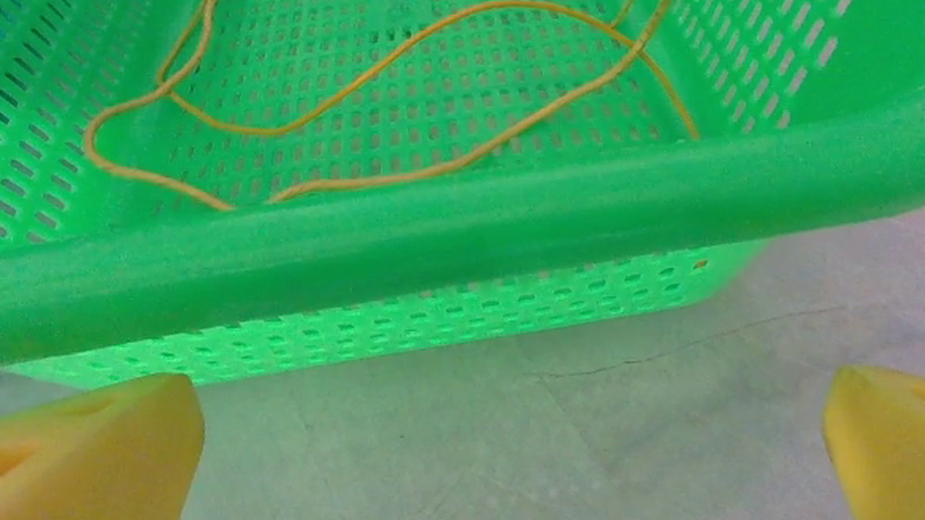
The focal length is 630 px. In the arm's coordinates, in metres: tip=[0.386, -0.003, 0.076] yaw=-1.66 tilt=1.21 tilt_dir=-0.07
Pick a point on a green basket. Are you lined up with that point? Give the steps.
Green basket: pixel (524, 198)
Spot straight below the gripper: (527, 518)
Offset right in the picture: about 0.004 m
Offset up in the picture: about 0.014 m
Picture right, in the arm's axes = (cos(yaw), sin(yaw)) = (cos(-1.66), sin(-1.66)) = (-0.089, -0.996)
Picture up, in the arm's axes = (-sin(yaw), cos(yaw)) = (0.996, -0.089)
Move = offset right * picture right + offset up * picture up = 0.004 * (-0.089, -0.996) + 0.014 * (0.996, -0.089) = (0.014, -0.005) m
Goal = tip + move = (0.386, -0.003) + (0.014, -0.005) = (0.400, -0.008) m
Length of the move = sqrt(0.014^2 + (-0.005)^2) = 0.015 m
Lined up (within 0.02 m)? 0.015 < 0.02, so yes
